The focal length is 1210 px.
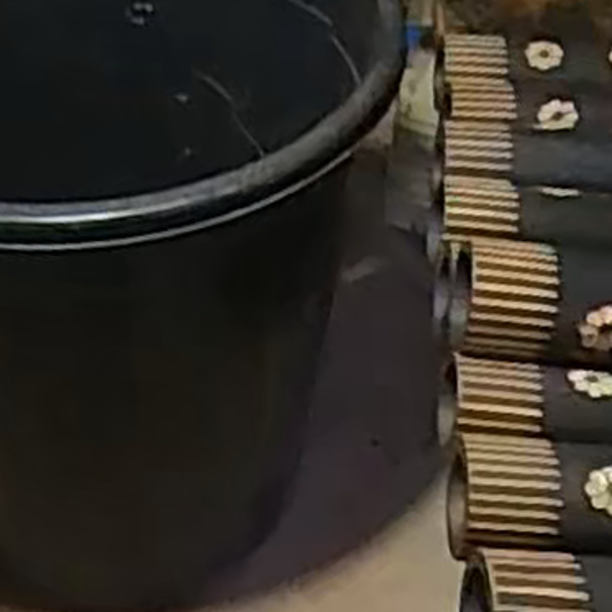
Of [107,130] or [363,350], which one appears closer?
[107,130]

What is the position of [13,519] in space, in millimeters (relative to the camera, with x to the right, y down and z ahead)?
(-278, 203, 1125)

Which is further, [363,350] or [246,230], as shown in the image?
[363,350]

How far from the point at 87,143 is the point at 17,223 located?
0.469 metres

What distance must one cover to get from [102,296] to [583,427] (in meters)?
0.480

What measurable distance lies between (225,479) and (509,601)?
0.600m

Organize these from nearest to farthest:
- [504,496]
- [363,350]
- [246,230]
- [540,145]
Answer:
1. [504,496]
2. [540,145]
3. [246,230]
4. [363,350]

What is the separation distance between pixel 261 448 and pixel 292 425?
38 mm

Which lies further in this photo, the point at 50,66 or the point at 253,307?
the point at 50,66

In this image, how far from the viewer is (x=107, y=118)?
1.146 m

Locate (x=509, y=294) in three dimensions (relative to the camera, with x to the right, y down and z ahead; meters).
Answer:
(0.098, -0.005, 0.599)

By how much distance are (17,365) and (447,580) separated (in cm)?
43.2

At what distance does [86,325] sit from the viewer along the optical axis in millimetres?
970

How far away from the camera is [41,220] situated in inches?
27.56

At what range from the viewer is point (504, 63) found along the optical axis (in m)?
0.783

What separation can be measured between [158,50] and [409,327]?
1.559ft

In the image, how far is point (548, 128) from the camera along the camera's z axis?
733 mm

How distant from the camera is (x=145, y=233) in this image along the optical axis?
715 millimetres

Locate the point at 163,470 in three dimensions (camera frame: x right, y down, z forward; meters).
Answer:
(-0.128, 0.147, 1.075)

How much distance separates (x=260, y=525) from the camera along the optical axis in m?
1.115

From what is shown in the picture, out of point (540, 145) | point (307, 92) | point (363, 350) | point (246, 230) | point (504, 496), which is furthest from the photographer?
point (363, 350)

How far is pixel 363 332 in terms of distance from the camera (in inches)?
55.20

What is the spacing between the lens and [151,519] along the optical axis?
111.2 cm
